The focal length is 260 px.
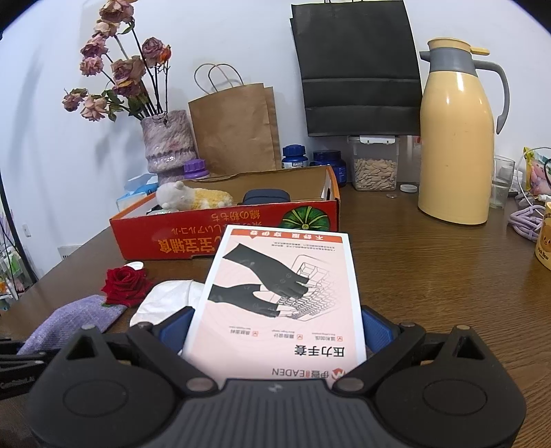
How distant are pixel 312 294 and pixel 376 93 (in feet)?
1.543

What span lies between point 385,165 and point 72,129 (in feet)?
3.448

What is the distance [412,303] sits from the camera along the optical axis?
0.683 ft

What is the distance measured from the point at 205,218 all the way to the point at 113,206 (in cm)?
71.6

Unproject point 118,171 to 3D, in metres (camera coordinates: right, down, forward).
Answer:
(-0.530, -0.258, 0.714)

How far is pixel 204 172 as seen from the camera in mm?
559

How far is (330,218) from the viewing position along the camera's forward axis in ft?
0.892

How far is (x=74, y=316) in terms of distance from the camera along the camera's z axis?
0.185 metres

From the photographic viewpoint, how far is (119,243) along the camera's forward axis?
33.5 cm

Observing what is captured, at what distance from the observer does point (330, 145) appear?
23.01 inches

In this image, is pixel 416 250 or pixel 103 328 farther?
pixel 416 250

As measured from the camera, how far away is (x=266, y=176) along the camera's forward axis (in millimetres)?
479

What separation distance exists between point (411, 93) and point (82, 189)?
1.101m

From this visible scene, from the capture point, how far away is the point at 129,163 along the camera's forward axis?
0.696 metres

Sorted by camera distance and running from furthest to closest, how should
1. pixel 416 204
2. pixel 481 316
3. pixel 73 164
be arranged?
1. pixel 73 164
2. pixel 416 204
3. pixel 481 316

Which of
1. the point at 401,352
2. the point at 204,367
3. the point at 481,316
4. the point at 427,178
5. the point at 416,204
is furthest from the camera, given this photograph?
the point at 416,204

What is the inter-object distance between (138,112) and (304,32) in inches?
16.86

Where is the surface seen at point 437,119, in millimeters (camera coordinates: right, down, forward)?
(242, -195, 293)

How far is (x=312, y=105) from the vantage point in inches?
17.76

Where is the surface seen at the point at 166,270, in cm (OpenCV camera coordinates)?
(-14.3, 2.8, 31.2)

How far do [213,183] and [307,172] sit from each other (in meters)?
0.192

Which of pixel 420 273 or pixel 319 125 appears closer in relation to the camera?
pixel 420 273

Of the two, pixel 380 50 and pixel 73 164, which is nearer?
pixel 380 50
